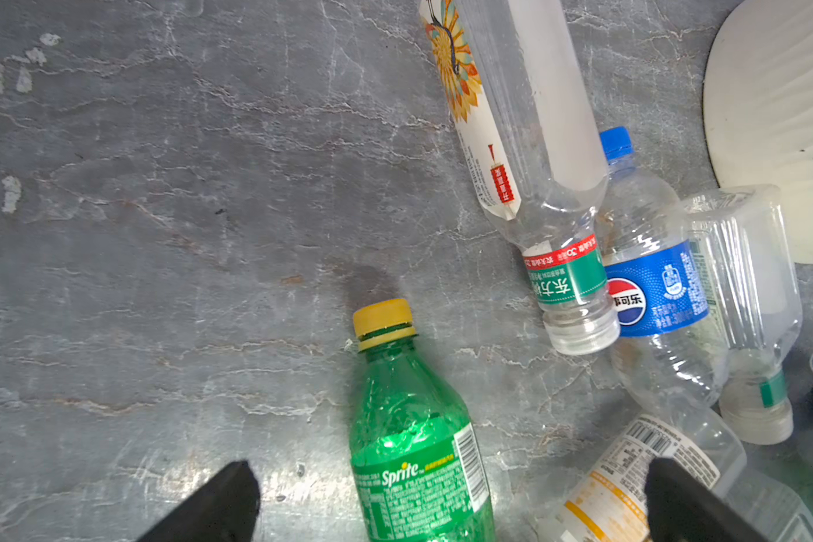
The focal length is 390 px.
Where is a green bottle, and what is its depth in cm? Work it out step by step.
Pixel: (414, 446)
Edge pixels: (356, 483), (478, 452)
Span in the image = √((478 - 356)² + (483 - 452)²) = 126 px
Real span ≈ 5.7 cm
Depth = focal length · real span / span in the image = 390 · 5.7 / 126 = 17.6 cm
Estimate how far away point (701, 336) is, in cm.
21.9
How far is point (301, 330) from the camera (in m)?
0.21
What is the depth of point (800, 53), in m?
0.24
